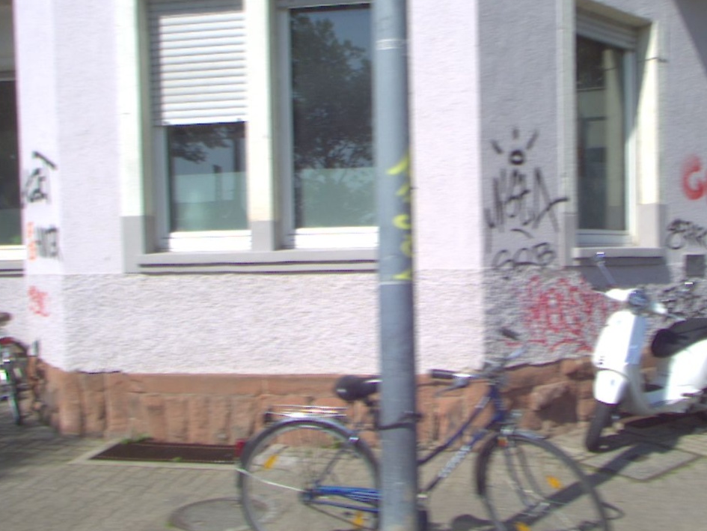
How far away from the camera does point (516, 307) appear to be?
5514mm

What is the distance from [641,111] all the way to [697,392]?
8.83 ft

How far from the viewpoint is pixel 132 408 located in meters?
6.01

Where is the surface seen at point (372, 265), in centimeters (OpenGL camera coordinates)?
(15, 0, -547)

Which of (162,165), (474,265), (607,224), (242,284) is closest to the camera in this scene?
(474,265)

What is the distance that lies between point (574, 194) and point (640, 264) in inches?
41.6

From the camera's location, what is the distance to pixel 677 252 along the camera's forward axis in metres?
6.78

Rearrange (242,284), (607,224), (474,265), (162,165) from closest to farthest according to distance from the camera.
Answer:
(474,265) → (242,284) → (162,165) → (607,224)

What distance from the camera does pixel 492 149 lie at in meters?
5.34

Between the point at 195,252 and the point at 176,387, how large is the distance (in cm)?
105

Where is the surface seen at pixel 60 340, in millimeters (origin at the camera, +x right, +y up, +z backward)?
(-2421, -602, -6366)

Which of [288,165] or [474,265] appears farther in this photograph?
[288,165]

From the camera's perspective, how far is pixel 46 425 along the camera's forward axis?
21.5ft

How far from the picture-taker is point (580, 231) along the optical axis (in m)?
5.97

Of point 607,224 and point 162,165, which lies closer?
point 162,165

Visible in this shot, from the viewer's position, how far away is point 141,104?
19.7ft

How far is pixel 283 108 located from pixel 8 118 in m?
9.20

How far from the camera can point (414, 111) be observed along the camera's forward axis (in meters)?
3.08

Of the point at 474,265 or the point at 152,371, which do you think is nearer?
the point at 474,265

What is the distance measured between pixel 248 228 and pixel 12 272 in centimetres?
378

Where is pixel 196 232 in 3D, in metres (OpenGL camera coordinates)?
(-1.27, 0.25, -6.14)

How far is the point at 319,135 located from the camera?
13.8 meters

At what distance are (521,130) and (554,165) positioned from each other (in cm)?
48
